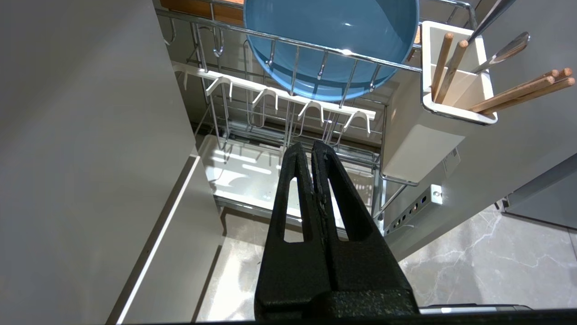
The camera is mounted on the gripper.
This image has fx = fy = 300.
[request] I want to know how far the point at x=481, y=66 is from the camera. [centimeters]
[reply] approximately 35.4 cm
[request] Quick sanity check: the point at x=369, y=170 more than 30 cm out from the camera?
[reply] yep
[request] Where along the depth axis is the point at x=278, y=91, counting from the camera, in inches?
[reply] approximately 17.4 in
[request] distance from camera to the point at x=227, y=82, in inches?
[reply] approximately 17.7 in
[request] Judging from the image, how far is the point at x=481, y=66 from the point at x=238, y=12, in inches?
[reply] approximately 12.3 in
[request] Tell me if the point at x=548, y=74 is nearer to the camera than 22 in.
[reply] yep
